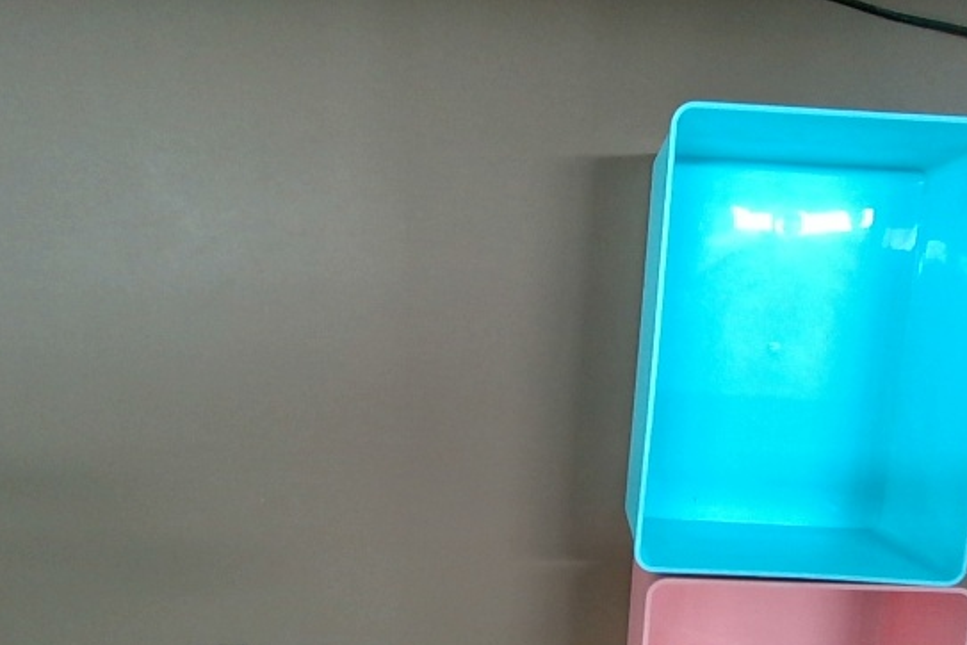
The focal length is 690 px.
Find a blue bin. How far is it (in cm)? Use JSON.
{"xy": [832, 257], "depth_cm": 56.0}
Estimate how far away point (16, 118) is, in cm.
54.5
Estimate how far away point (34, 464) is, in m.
0.588
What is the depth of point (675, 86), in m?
0.539
